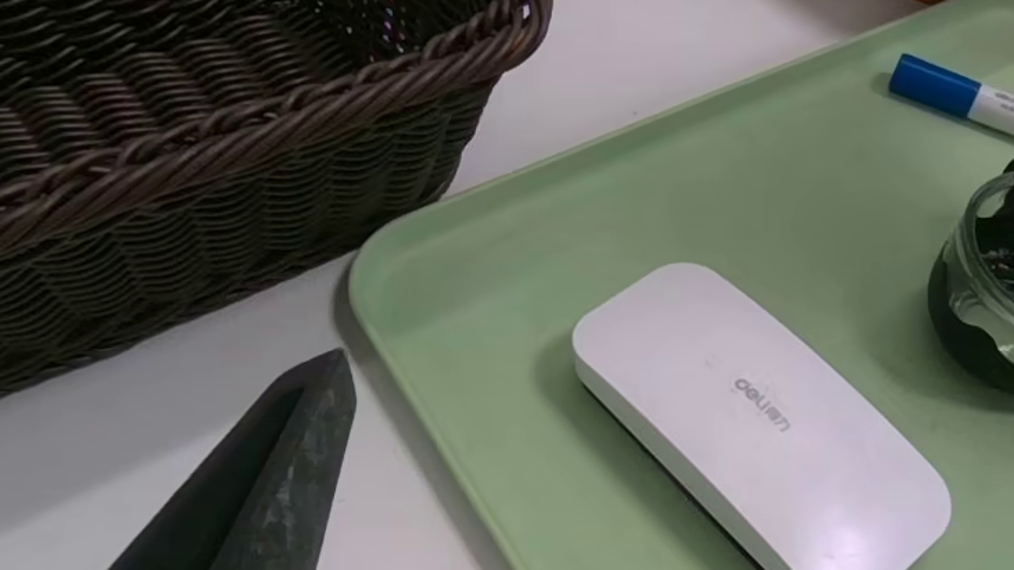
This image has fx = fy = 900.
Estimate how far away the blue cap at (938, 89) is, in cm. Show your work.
Actual size ≈ 3.7 cm
Edges: (894, 71), (973, 103)
Size in pixels = √((973 - 894)² + (103 - 71)²) = 85 px
Distance = focal length · actual size / size in pixels = 900 · 3.7 / 85 = 39.2 cm
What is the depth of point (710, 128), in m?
0.390
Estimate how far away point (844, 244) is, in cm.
35.9
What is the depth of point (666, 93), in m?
0.402
